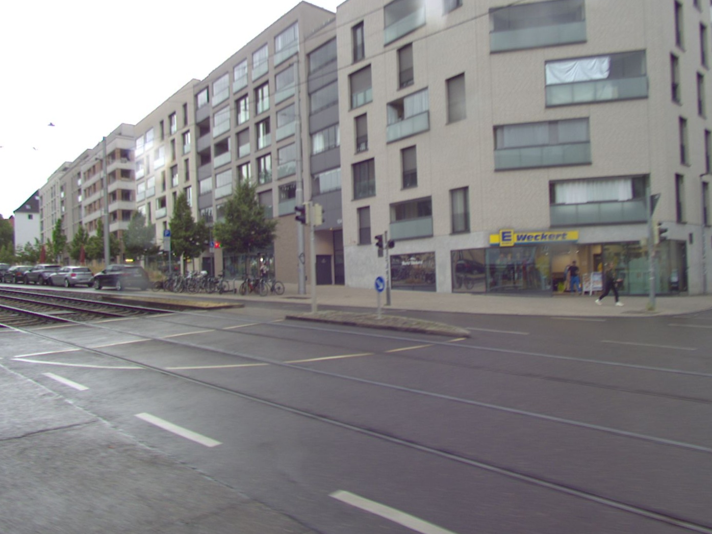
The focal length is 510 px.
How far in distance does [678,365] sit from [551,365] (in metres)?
1.89

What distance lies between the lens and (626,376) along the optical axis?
7.39 meters

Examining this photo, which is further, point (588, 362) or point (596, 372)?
point (588, 362)

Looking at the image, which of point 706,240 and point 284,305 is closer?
point 284,305

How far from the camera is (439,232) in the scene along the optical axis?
2762 centimetres

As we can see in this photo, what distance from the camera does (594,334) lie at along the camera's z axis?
1228 centimetres

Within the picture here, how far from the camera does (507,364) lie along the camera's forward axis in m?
8.16

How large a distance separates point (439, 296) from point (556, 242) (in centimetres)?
648

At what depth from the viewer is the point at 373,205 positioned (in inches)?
1245

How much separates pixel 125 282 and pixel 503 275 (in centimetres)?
4682

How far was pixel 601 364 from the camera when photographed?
778 cm

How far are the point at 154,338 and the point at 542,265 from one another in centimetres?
5977

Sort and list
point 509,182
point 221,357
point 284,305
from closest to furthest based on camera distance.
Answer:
point 221,357 → point 284,305 → point 509,182

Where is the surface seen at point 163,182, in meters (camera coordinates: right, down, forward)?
(-22.60, -9.59, 59.32)

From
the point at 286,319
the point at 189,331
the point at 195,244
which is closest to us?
the point at 189,331

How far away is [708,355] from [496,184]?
1723 cm

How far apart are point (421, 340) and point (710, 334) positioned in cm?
747

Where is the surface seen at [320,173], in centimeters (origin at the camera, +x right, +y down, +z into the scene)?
(-257, -644, 3607)

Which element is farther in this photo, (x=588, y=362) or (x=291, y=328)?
(x=291, y=328)

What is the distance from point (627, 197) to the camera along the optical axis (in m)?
24.6

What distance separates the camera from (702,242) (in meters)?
26.7

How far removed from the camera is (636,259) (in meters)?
72.6

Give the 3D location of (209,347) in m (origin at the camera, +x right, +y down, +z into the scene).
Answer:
(-3.05, 1.62, 10.55)
